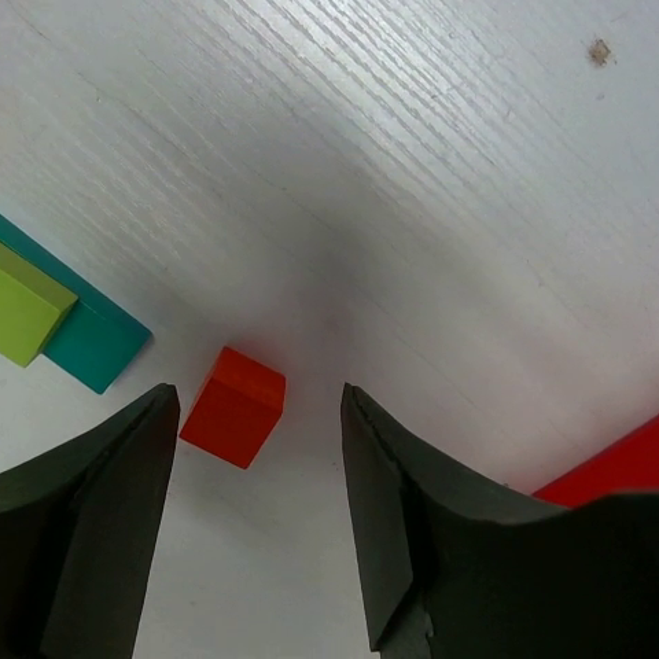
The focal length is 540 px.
Operator: In the camera image, which one lacks the other on its left side: the teal bar or the red cube @ (236,411)?
[a] the red cube [b] the teal bar
Robot: b
Operator: Suppose a robot labels objects in order along a horizontal pass, and the red cube @ (236,411) gets a later label than the teal bar. Did it start at the left or right?
[a] left [b] right
Robot: a
